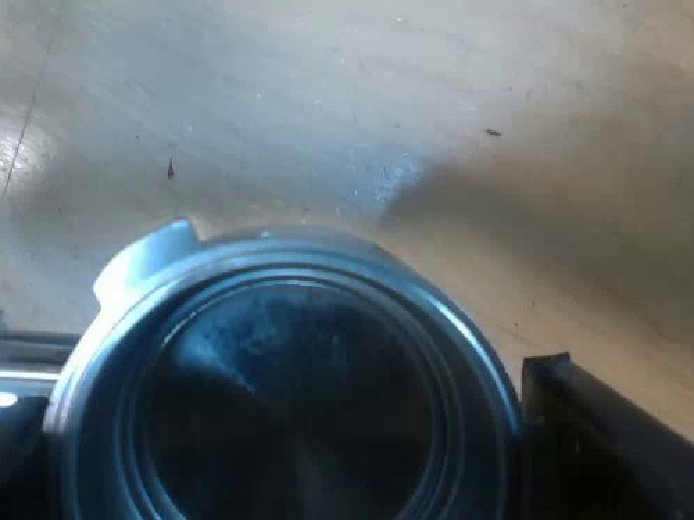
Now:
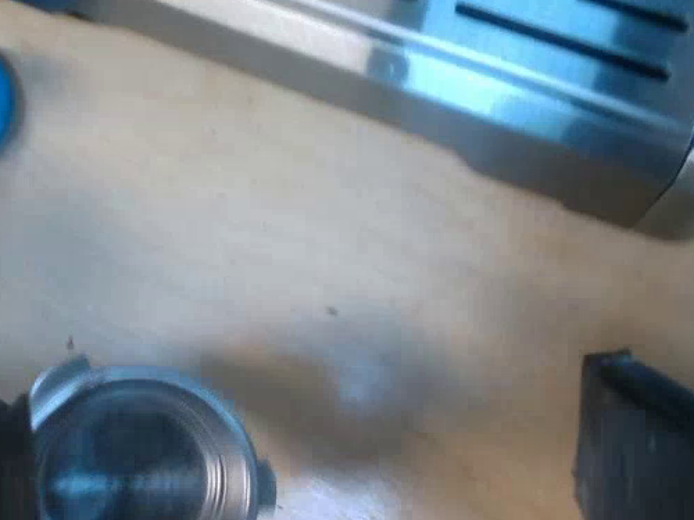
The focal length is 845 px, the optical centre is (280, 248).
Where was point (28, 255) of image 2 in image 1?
[117, 65]
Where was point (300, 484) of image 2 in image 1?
hidden
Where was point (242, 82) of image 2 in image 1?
out of view
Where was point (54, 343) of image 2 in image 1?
[155, 168]
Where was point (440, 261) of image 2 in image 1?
[642, 64]
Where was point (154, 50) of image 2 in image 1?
out of view
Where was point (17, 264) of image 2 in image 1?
[105, 76]
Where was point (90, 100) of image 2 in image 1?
out of view
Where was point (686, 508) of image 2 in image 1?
on the gripper
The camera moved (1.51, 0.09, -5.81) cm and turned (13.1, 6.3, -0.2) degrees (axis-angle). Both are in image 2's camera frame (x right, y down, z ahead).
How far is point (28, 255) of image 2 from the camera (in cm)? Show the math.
In image 1: (117, 65)
Lens distortion: small
With the camera's turn undone = (117, 65) rotated by (-13.1, -6.3, 0.2) degrees = (23, 258)
Shift in x = 23 - 28 = -5 px, too small to triangulate
Estimated depth: about 33.9 cm
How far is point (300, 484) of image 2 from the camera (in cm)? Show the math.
In image 1: hidden, so can't triangulate
Estimated depth: about 31.3 cm
